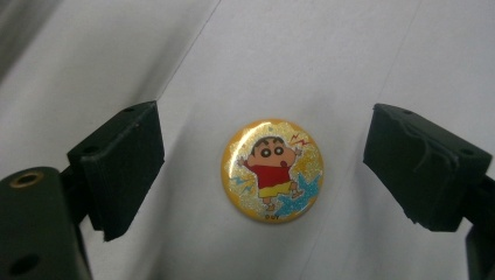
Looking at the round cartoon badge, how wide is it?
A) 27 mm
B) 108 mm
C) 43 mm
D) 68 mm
C) 43 mm

